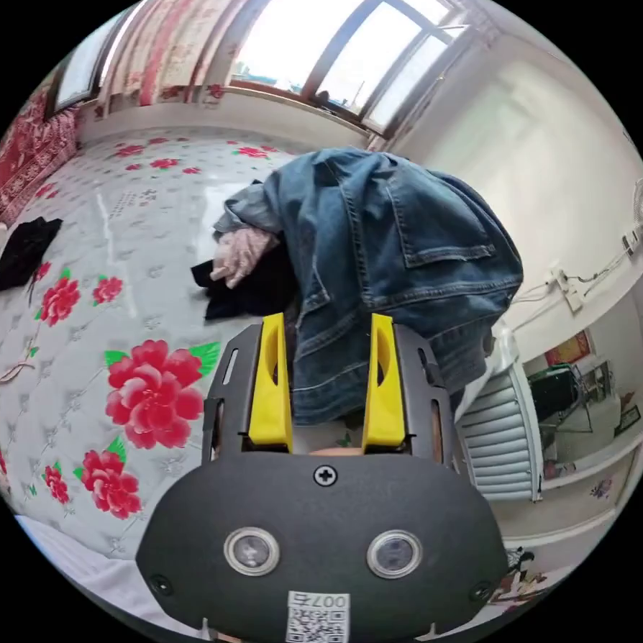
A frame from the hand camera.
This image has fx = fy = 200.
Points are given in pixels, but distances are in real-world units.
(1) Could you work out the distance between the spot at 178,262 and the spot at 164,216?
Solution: 226 mm
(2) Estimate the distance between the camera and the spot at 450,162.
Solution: 1227 mm
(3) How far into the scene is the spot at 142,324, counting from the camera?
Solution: 320 mm
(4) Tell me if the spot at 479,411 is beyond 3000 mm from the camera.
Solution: nope
